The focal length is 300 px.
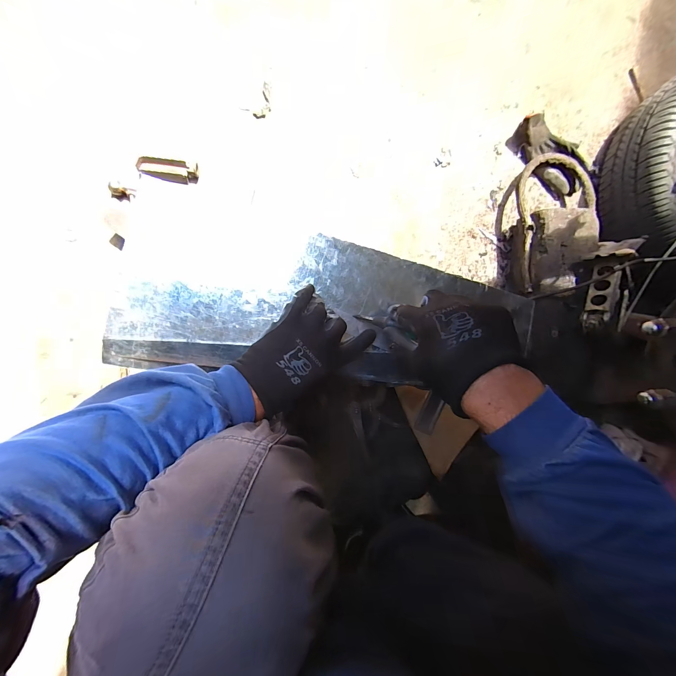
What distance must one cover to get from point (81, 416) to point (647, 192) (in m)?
0.973

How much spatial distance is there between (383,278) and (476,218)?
0.421 meters

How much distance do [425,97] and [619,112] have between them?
1.552ft

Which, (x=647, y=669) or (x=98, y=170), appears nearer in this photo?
(x=647, y=669)

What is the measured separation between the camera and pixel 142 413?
249 millimetres

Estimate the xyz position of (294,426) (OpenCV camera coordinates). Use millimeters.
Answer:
(-94, 191, 641)

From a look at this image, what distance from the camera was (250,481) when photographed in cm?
18.0

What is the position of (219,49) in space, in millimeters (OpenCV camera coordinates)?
(-242, -590, 604)

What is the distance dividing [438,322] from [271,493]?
0.194 metres

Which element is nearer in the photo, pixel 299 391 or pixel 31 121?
pixel 299 391

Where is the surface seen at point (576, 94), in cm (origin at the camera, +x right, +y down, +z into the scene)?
(54.8, -56.0, 67.9)

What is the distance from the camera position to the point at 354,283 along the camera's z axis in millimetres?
410

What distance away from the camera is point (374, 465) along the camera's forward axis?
64.4 centimetres

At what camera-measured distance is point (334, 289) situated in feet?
1.336

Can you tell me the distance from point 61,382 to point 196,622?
654mm

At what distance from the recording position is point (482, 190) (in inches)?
26.91

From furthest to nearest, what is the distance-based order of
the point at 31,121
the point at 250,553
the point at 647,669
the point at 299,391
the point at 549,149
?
the point at 549,149
the point at 31,121
the point at 299,391
the point at 647,669
the point at 250,553

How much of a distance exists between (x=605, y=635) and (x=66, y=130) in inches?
38.28

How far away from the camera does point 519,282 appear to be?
2.149ft

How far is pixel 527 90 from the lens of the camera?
677 millimetres

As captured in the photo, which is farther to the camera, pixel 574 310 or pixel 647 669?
pixel 574 310

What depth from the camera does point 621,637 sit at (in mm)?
202

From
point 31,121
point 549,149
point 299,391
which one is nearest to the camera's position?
point 299,391
